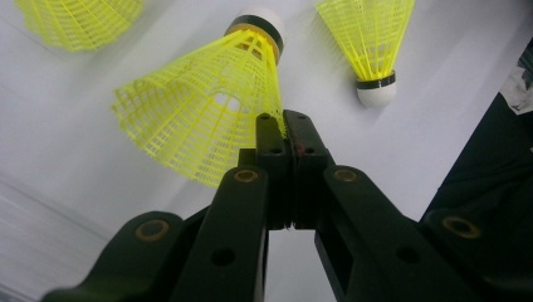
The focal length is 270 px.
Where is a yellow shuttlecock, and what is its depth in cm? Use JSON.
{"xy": [77, 25], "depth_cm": 15.0}
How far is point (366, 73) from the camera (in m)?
0.18
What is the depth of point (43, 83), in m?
0.16
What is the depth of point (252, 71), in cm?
11.1
